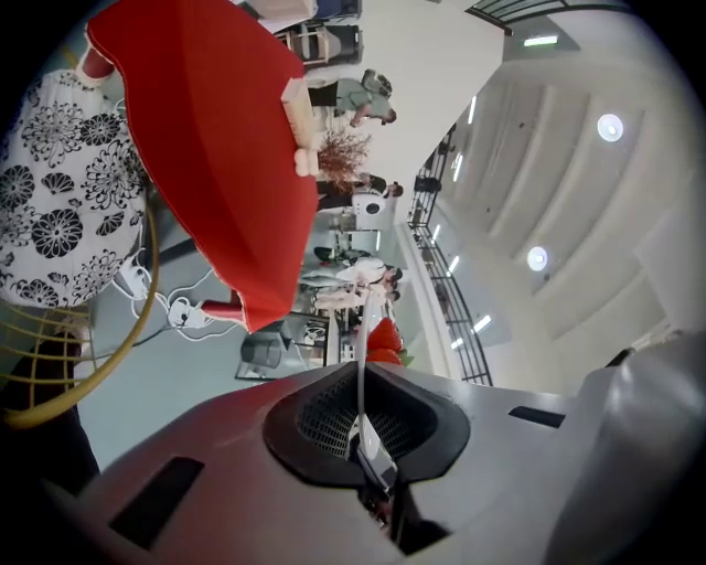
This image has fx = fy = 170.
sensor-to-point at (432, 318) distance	3.31 m.
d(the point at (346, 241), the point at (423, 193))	2.98 m.
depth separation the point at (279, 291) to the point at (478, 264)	3.86 m.
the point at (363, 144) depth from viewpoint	0.47 m.
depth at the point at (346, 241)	5.61 m.
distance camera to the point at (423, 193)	4.85 m.
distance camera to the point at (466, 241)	4.81 m.
